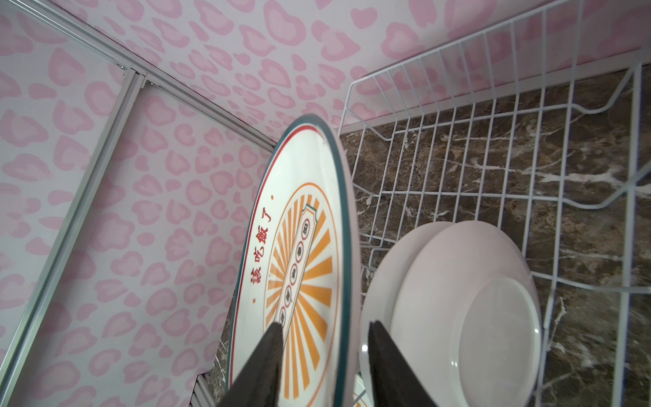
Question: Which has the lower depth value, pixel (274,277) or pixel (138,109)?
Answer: pixel (274,277)

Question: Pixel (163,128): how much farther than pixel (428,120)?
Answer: 7.9 in

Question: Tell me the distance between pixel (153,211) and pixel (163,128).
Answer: 8.3 in

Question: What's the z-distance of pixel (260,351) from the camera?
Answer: 3.0 in

